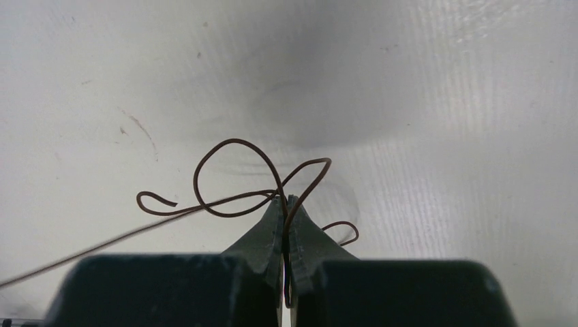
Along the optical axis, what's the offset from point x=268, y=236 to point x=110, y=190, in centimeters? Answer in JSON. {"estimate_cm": 14.8}
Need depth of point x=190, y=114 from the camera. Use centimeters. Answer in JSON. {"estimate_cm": 18.3}
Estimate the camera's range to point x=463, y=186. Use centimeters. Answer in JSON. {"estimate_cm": 16.7}
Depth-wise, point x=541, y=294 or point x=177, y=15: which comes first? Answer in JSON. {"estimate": "point x=177, y=15"}
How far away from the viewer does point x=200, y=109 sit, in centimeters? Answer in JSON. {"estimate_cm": 18.0}
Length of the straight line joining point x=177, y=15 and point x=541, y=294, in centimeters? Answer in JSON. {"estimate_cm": 28.9}
